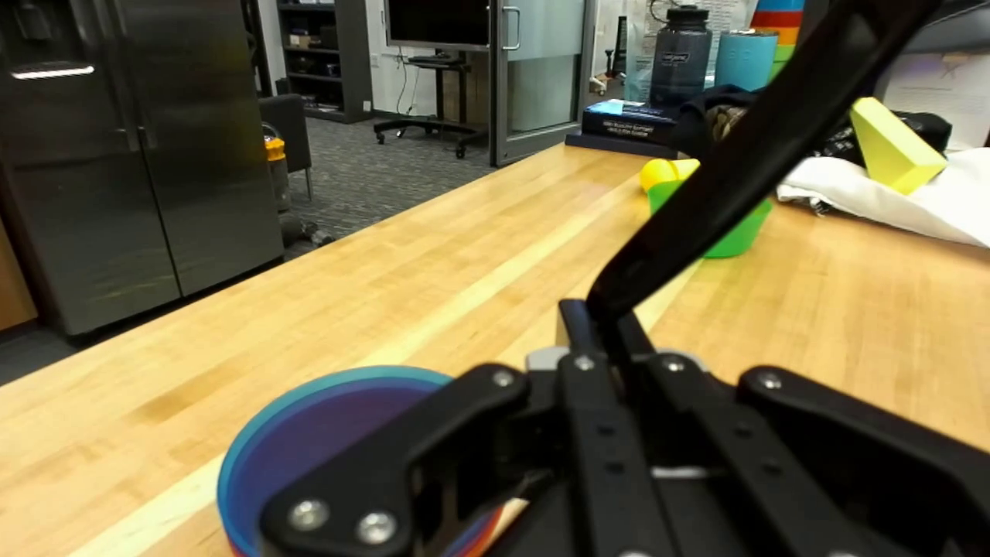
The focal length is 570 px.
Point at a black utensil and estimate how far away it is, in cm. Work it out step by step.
Position in the image: (745, 154)
Opposite edges: (733, 129), (786, 174)
Apparent size = sqrt((786 - 733)**2 + (174 - 129)**2) = 70 px
Actual size ~ 1.3 cm
Distance = focal length * actual size / apparent size = 570 * 1.3 / 70 = 10.6 cm
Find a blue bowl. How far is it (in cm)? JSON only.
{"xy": [328, 428], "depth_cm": 24.9}
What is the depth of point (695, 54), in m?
0.937
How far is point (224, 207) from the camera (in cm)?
249.6
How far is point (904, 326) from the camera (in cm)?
45.1
